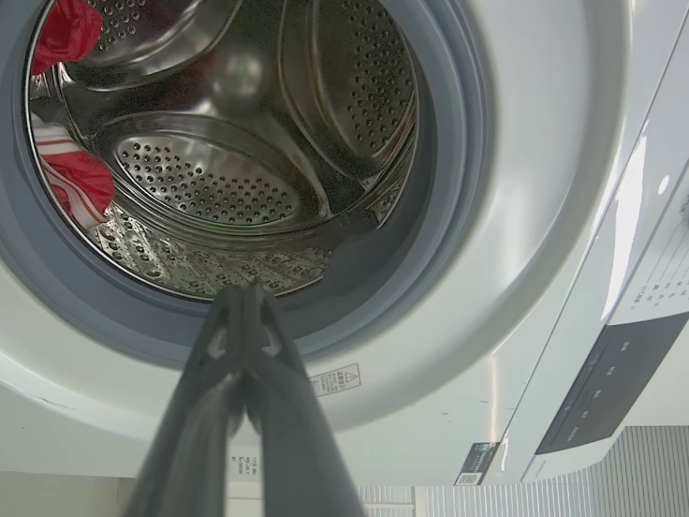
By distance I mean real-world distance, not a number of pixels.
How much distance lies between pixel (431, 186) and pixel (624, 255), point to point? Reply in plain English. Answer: The direct distance between pixel (431, 186) and pixel (624, 255) works out to 5.6 inches.
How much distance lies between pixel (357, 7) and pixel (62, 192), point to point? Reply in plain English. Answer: The direct distance between pixel (357, 7) and pixel (62, 192) works out to 16.4 inches.
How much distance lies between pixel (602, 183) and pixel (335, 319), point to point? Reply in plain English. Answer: The direct distance between pixel (602, 183) and pixel (335, 319) works out to 7.8 inches.
